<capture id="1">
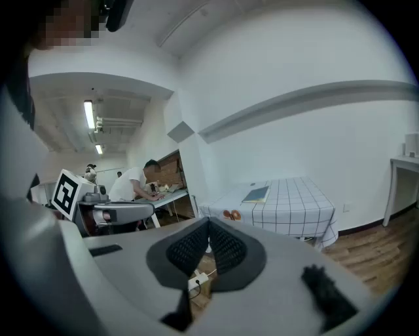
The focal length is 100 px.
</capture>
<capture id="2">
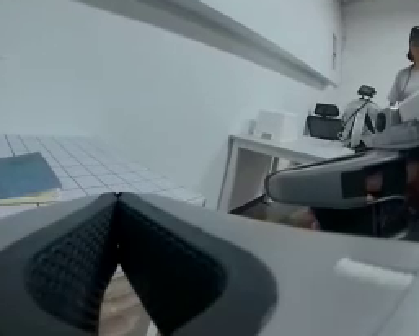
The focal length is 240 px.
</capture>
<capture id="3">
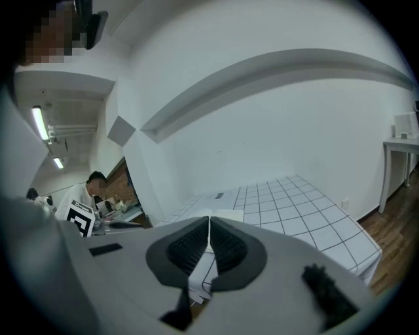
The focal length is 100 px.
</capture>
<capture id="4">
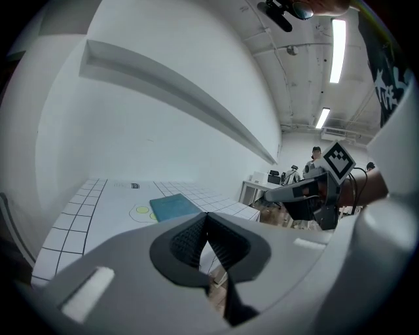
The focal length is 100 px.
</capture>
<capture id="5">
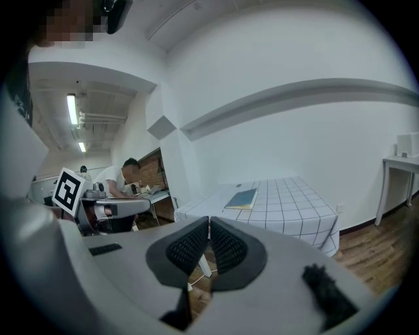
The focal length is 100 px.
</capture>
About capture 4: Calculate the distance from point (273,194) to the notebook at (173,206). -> 33.4 centimetres
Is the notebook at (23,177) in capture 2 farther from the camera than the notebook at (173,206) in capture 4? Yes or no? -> yes
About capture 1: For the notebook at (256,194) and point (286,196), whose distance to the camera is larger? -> the notebook at (256,194)
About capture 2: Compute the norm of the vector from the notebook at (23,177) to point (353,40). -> 535.0 centimetres
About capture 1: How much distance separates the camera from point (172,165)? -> 188.2 centimetres
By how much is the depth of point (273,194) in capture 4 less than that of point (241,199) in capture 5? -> 35.3 centimetres
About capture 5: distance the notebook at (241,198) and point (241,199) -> 1.0 centimetres
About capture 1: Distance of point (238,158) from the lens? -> 107.8 centimetres
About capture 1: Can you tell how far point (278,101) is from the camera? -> 69.4 centimetres
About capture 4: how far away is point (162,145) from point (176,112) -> 26.6 centimetres
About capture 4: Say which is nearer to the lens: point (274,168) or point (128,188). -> point (128,188)
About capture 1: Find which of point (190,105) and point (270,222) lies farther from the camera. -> point (190,105)
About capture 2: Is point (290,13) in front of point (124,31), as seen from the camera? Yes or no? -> no
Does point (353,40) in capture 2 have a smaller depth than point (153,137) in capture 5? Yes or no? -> no
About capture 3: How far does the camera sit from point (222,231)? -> 7.7 centimetres
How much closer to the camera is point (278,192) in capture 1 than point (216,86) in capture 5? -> 18.2 centimetres
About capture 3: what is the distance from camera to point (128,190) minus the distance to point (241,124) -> 75.8 centimetres
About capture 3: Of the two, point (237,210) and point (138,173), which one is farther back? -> point (138,173)
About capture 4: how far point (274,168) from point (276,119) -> 224.1 centimetres
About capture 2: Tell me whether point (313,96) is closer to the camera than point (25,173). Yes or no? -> no
